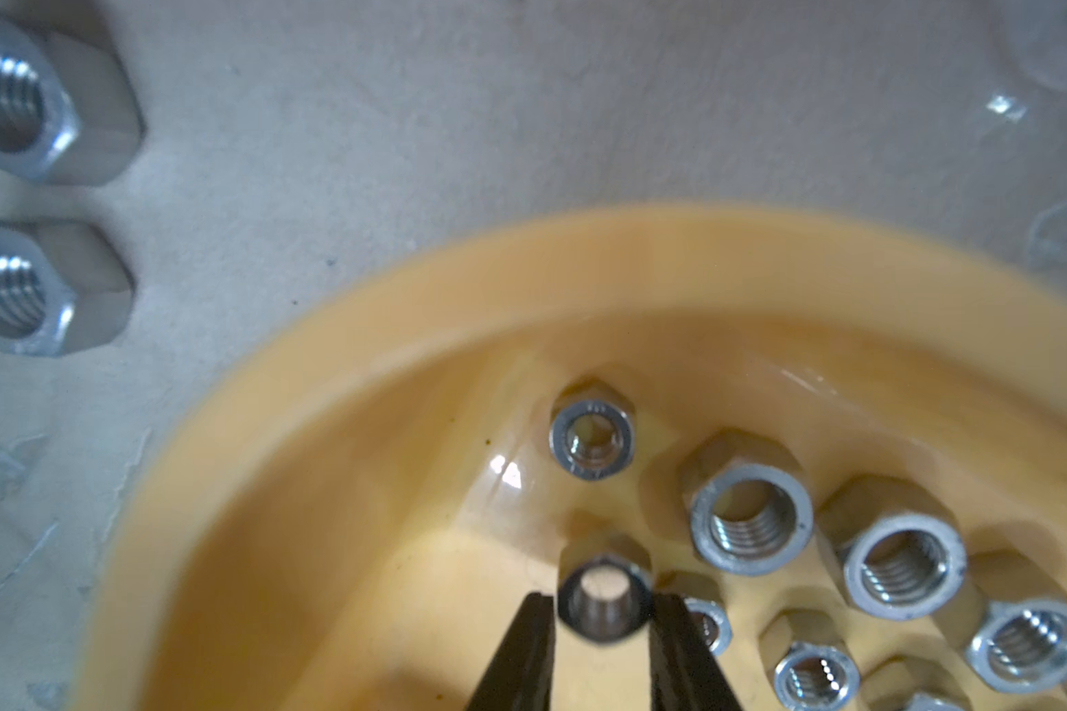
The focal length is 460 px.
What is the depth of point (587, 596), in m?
0.093
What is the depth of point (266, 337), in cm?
10.1
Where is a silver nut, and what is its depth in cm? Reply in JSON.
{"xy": [809, 664], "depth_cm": 11.0}
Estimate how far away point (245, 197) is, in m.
0.093
